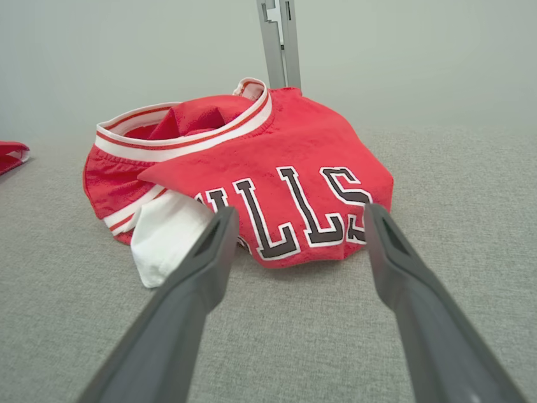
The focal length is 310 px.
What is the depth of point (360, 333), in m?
0.183
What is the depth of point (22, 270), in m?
0.257
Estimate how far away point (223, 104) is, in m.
0.261
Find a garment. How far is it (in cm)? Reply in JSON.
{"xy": [254, 150], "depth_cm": 22.4}
